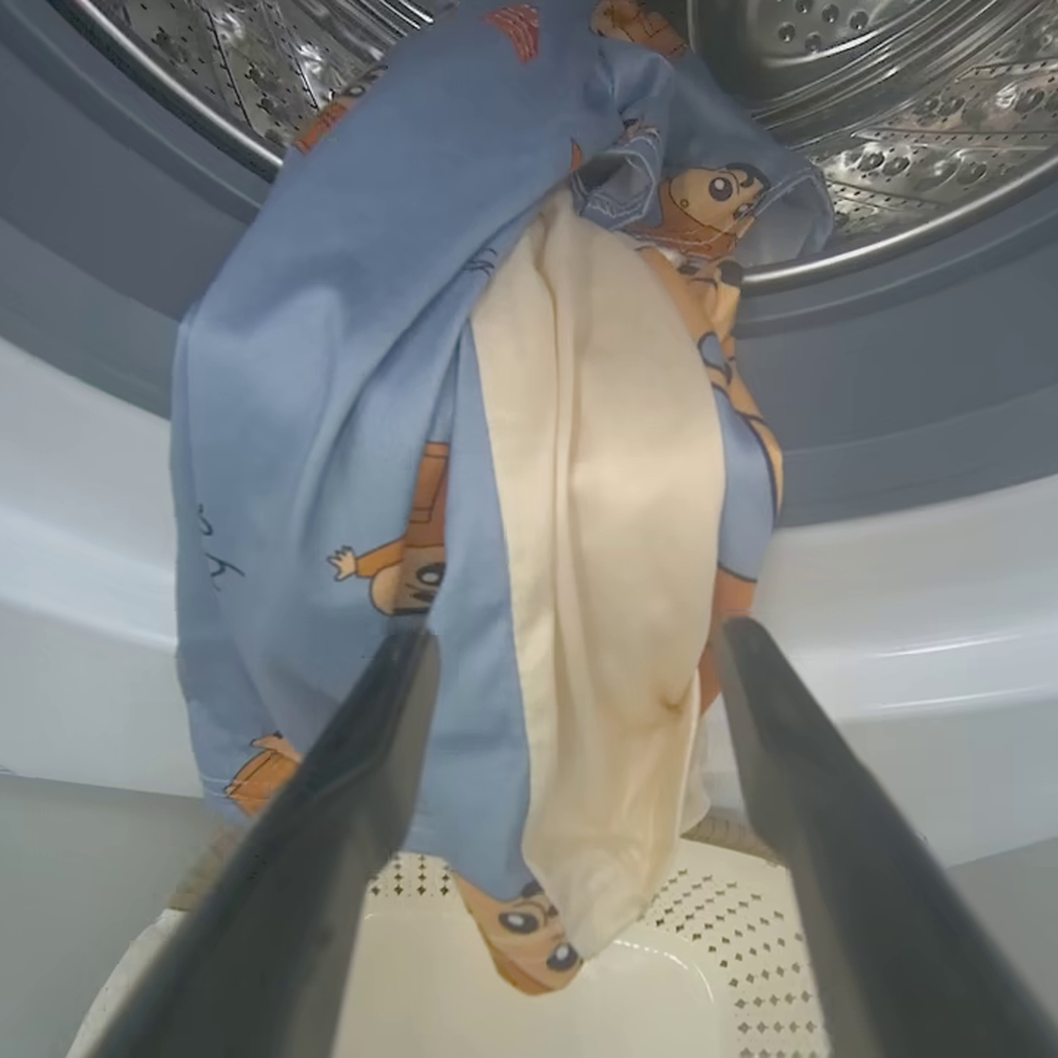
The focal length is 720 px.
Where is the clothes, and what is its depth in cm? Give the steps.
Position in the image: (337, 368)
Opposite edges: (174, 396), (767, 543)
Apparent size = √((767 - 174)² + (543 - 396)²) = 611 px
True size ≈ 12.5 cm
Distance from the camera = focal length · true size / apparent size = 720 · 12.5 / 611 = 14.7 cm
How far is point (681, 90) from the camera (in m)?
0.236
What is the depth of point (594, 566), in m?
0.148
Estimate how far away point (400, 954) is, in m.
0.361
